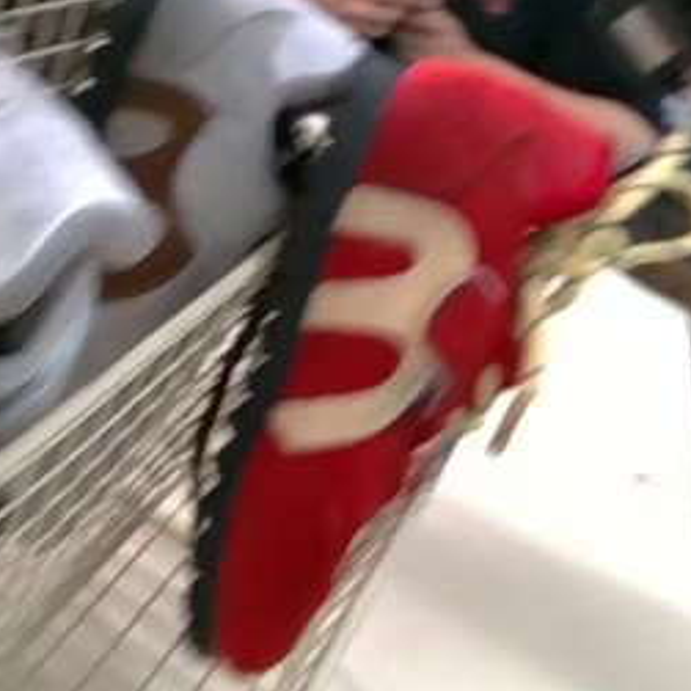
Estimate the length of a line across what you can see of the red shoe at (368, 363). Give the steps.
Physical span ≈ 16.7 cm
Opposite edges: (225, 663), (506, 77)
Span in pixels = √((506 − 225)² + (663 − 77)²) = 650 px
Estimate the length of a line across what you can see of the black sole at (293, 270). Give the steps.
Physical span ≈ 14.6 cm
Opposite edges: (187, 598), (361, 61)
Span in pixels = √((361 − 187)² + (598 − 61)²) = 564 px
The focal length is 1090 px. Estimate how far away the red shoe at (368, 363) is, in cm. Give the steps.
Distance = focal length × physical span / span in pixels = 1090 × 16.7 / 650 = 28.0 cm
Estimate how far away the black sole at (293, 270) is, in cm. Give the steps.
Distance = focal length × physical span / span in pixels = 1090 × 14.6 / 564 = 28.2 cm
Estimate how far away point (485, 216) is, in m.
0.259
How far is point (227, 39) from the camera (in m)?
0.279
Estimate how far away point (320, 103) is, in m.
0.278
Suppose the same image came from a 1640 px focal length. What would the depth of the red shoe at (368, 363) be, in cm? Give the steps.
Distance = focal length × physical span / span in pixels = 1640 × 16.7 / 650 = 42.1 cm
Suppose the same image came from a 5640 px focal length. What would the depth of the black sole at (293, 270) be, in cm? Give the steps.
Distance = focal length × physical span / span in pixels = 5640 × 14.6 / 564 = 146.0 cm
